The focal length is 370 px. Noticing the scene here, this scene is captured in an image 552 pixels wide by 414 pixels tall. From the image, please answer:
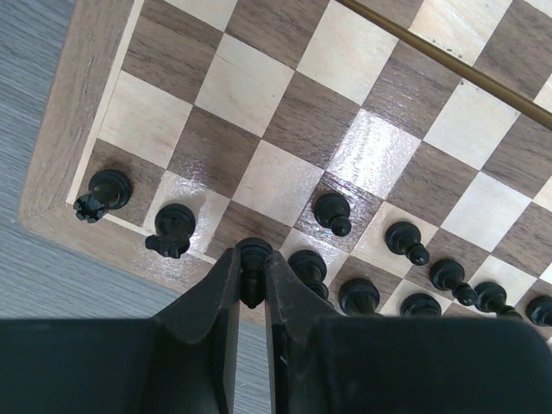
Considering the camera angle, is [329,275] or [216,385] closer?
[216,385]

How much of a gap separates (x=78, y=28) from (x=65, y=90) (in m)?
0.024

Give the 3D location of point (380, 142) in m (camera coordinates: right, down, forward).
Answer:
(0.044, -0.027, 0.159)

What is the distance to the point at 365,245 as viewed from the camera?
0.576 feet

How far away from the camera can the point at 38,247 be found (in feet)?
0.631

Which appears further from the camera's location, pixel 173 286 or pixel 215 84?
pixel 173 286

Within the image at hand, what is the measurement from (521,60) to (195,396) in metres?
0.169

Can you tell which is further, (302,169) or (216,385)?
(302,169)

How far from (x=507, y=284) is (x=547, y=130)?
0.246 ft

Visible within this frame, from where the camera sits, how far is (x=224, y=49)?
14.3 cm

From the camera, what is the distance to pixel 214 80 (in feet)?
0.480

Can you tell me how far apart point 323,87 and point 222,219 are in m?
0.070

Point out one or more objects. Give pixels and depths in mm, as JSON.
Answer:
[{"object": "wooden board", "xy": [82, 111], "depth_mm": 147}, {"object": "knight", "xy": [172, 231], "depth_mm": 147}]

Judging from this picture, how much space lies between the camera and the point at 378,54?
14.7 cm

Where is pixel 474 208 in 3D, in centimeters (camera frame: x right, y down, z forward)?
(9.0, 0.1, 17.2)

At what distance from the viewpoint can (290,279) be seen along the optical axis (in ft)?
0.346

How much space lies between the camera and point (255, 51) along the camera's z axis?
14.4 cm

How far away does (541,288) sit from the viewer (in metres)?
0.190
